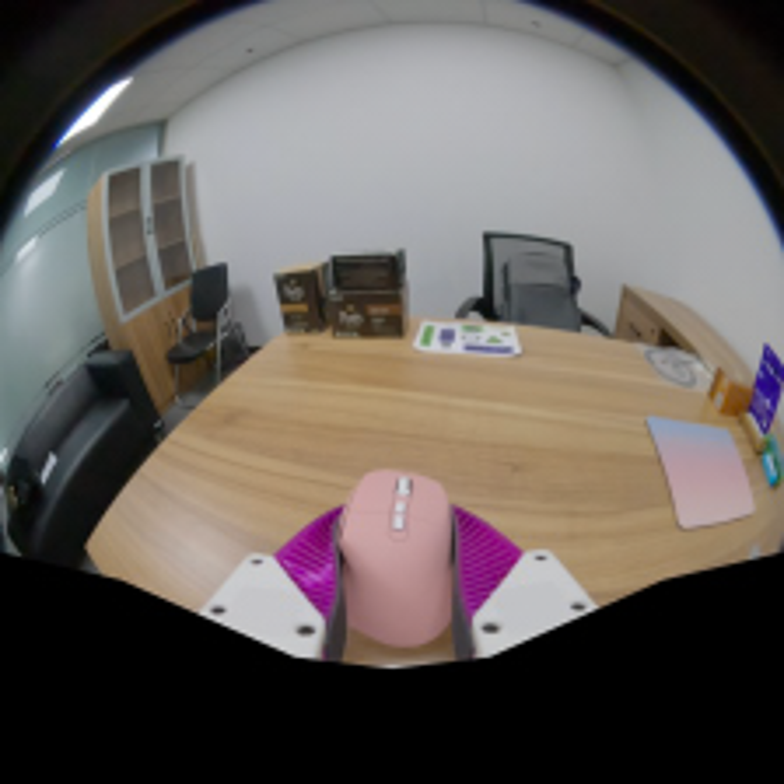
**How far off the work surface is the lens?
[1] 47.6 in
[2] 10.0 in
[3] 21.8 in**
2

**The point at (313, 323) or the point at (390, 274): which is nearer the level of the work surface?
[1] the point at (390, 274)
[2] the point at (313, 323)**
2

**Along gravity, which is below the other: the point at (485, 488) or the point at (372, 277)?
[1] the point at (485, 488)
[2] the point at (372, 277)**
1

